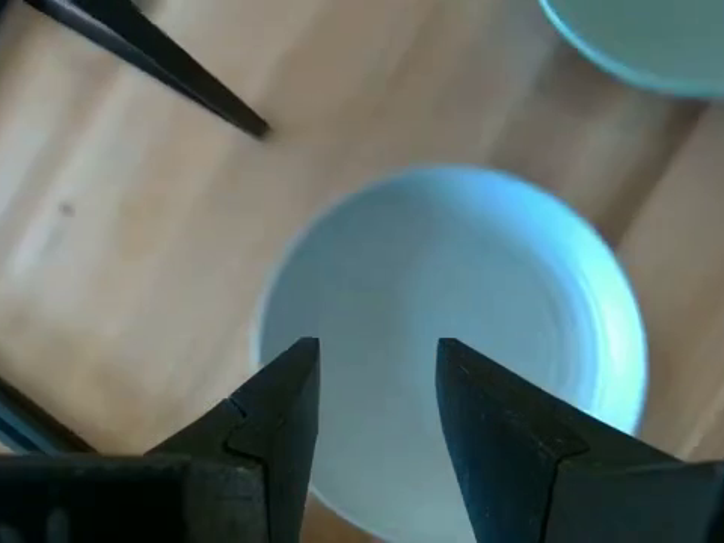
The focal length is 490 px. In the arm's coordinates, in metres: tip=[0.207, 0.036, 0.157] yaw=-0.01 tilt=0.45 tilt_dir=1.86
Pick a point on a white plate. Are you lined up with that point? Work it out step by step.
White plate: pixel (459, 315)
Spot straight below the gripper: (402, 333)
Error right in the image ≈ 0.032 m
Error up in the image ≈ 0.009 m
Image right, in the arm's axes = (cos(yaw), sin(yaw)) = (cos(-0.01), sin(-0.01)) = (1.000, -0.010)
Image up, in the arm's axes = (-sin(yaw), cos(yaw)) = (0.010, 1.000)
Move = error right * image right + error up * image up = 0.032 * (1.000, -0.010) + 0.009 * (0.010, 1.000) = (0.032, 0.009) m
New position = tip + move = (0.207, 0.036) + (0.032, 0.009) = (0.239, 0.045) m
Distance to move = sqrt(0.032^2 + 0.009^2) = 0.033 m
Lined up (within 0.02 m)? 0.033 >= 0.02, so no
